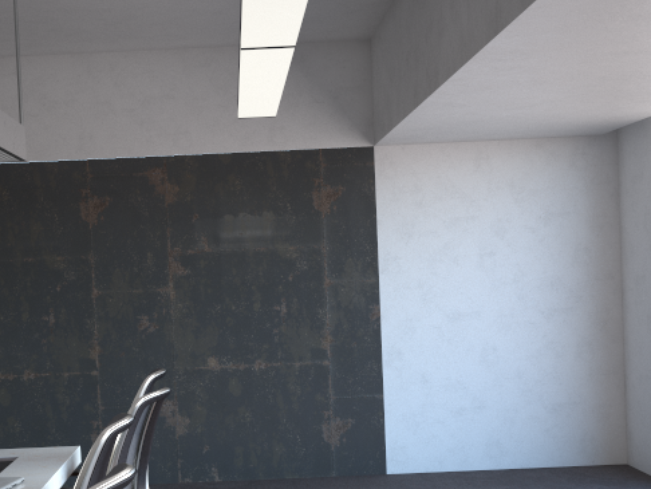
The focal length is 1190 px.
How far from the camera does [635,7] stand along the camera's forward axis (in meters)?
4.64

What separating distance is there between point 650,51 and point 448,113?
1982 millimetres

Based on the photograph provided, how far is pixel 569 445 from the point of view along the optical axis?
9339mm

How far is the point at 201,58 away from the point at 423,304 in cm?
256

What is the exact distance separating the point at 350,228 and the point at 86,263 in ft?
6.75

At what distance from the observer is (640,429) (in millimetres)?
9029

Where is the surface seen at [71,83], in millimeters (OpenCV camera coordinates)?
(-1953, -1237, 9102)

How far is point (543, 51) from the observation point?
5487 mm

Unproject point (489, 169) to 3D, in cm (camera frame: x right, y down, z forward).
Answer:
(125, -57, 934)

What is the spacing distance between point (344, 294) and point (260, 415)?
1149 mm

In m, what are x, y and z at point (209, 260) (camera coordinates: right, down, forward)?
(-0.90, 0.12, 9.15)

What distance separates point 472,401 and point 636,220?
182 cm

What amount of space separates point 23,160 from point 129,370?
2.94 meters

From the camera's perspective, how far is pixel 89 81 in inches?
359

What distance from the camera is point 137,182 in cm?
912

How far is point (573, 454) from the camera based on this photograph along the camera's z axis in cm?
934

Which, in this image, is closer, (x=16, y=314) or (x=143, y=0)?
(x=143, y=0)

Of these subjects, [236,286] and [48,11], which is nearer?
[48,11]

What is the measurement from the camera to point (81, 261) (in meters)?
9.08

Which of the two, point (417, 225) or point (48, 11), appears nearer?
point (48, 11)

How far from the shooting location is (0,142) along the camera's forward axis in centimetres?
586
